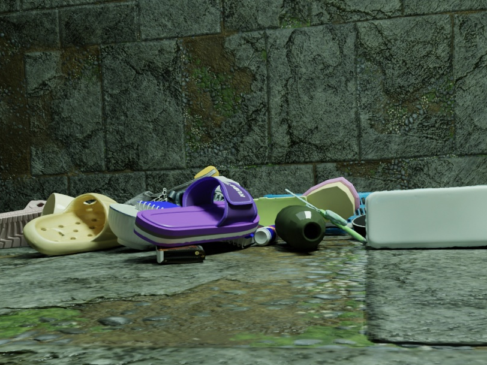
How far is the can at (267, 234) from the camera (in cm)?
102.5
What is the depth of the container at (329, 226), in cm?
138.7
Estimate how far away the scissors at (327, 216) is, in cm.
94.6
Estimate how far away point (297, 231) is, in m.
0.886
